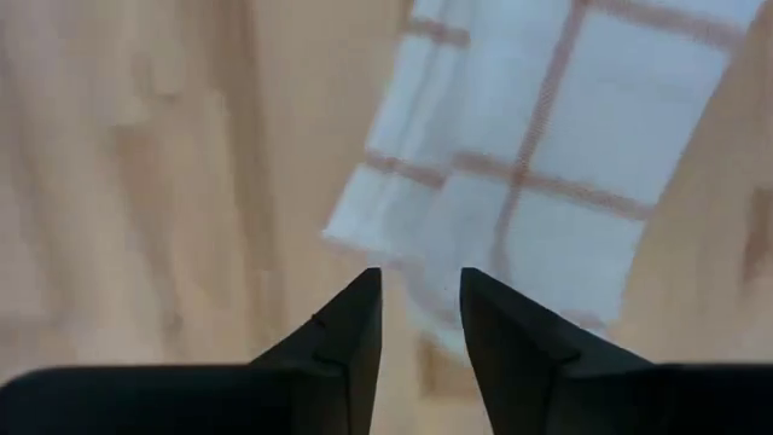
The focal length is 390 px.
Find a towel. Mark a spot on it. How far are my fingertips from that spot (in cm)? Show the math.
Where the fingertips would meet: at (425, 290), depth ≈ 11.0 cm
Towel: at (544, 158), depth ≈ 16.8 cm
Ahead = object depth - fingertip depth = 16.8 - 11.0 = 5.8 cm
Right of the fingertips ≈ 5.7 cm
Down from the fingertips ≈ -4.6 cm
Total distance = √(ahead² + right² + down²) = √(5.8² + 5.7² + (-4.6)²) = 9.3 cm
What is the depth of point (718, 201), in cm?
15.9
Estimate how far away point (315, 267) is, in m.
0.21
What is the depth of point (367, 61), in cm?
17.9
